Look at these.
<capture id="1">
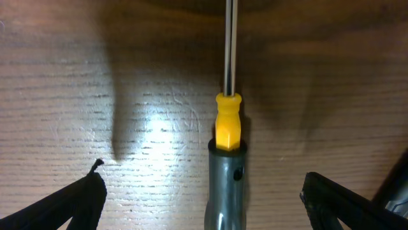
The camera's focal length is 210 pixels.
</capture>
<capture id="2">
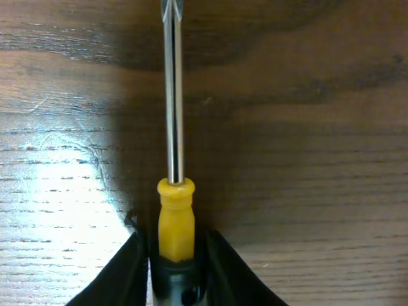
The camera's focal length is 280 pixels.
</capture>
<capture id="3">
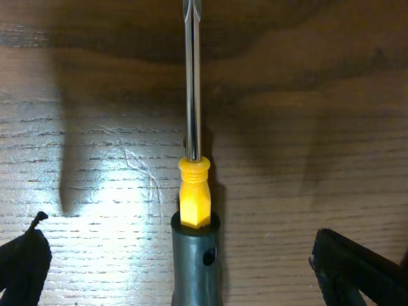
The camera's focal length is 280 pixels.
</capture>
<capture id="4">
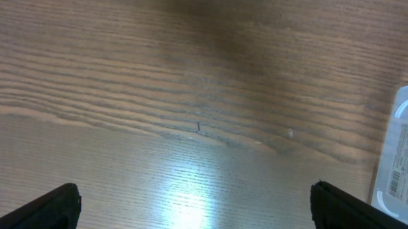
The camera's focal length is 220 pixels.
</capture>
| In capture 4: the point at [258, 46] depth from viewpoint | 25.1 centimeters |
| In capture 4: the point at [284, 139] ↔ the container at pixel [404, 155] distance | 11.9 centimeters |
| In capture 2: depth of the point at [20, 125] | 7.5 centimeters |
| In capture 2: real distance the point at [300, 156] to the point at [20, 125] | 8.5 centimeters |
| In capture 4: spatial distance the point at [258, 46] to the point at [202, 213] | 21.2 centimeters |
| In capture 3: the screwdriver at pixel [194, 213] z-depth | 9.4 centimeters |
